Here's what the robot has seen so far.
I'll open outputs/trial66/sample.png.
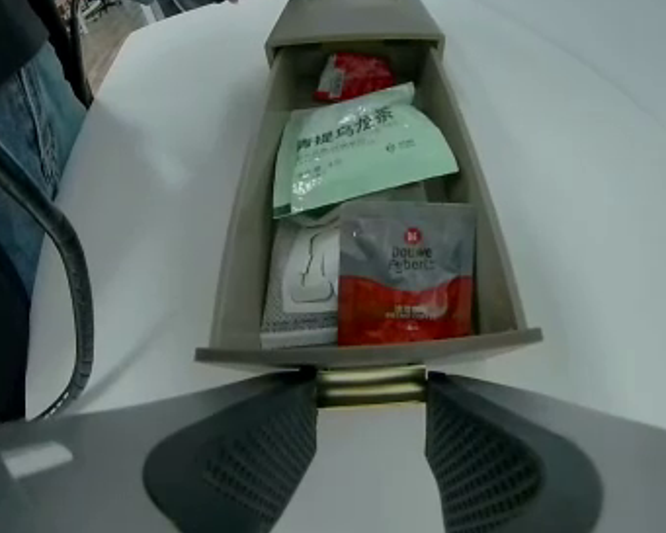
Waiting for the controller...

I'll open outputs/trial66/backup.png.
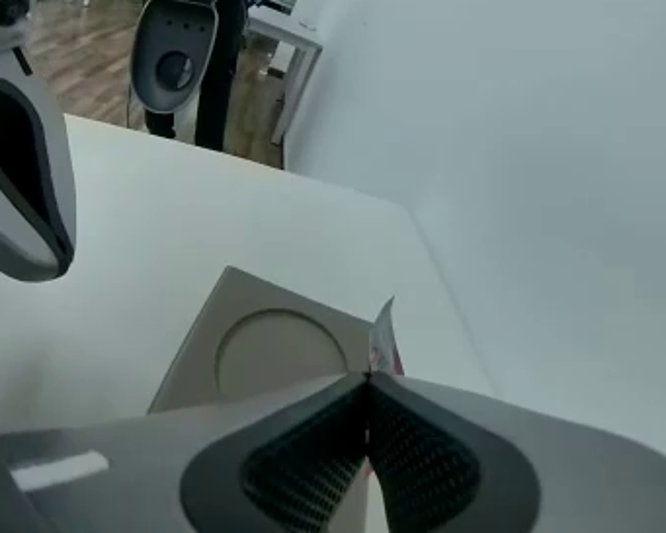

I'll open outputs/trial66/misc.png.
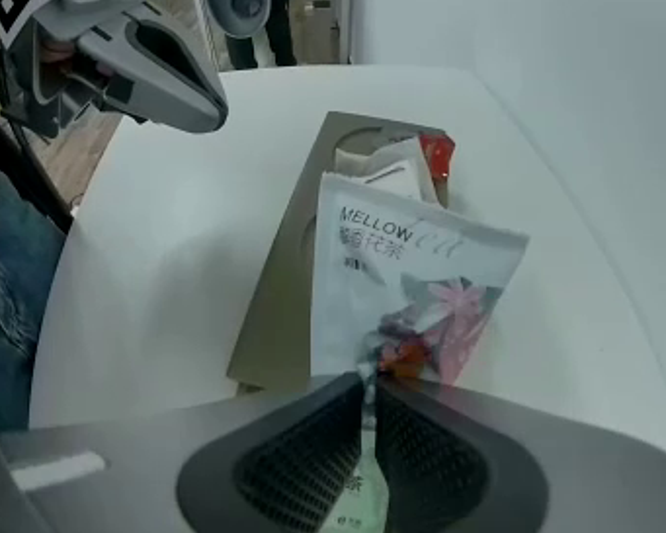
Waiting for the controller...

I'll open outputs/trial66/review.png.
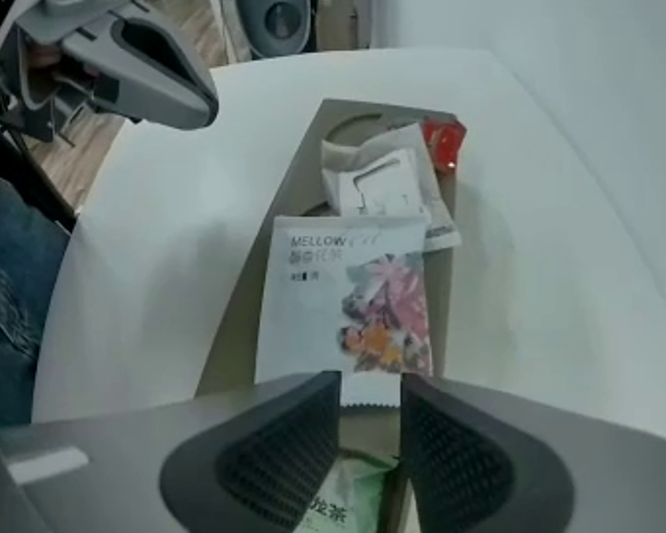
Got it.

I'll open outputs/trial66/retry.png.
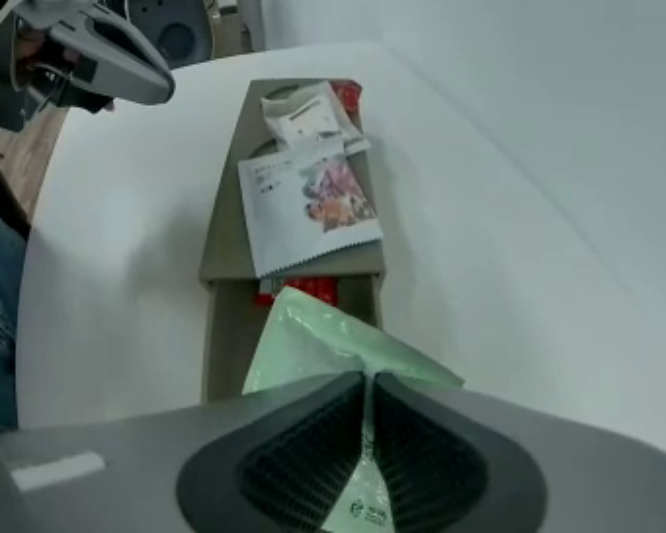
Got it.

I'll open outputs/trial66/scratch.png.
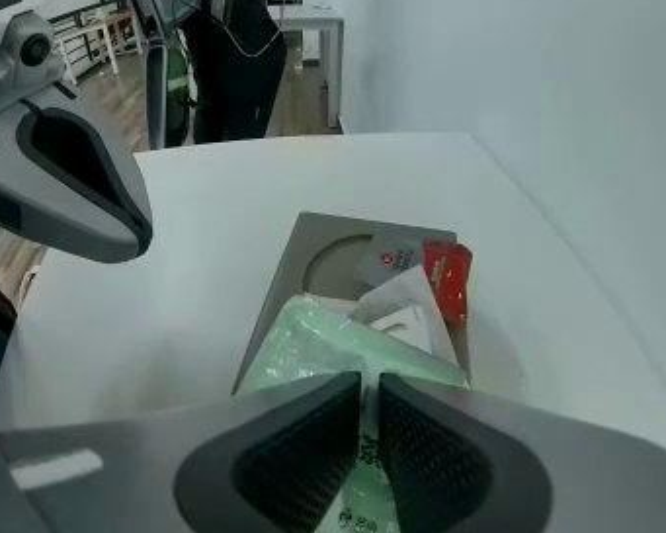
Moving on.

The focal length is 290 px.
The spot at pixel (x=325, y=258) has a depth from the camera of 0.191 meters.
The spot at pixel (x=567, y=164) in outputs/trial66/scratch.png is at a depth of 0.262 meters.
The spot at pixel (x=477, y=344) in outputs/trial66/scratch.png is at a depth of 0.217 meters.
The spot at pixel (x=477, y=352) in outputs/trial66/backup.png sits 0.302 meters from the camera.
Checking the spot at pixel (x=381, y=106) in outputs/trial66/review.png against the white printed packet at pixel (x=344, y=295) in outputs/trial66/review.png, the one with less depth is the white printed packet at pixel (x=344, y=295) in outputs/trial66/review.png.
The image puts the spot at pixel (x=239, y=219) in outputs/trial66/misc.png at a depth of 0.288 meters.
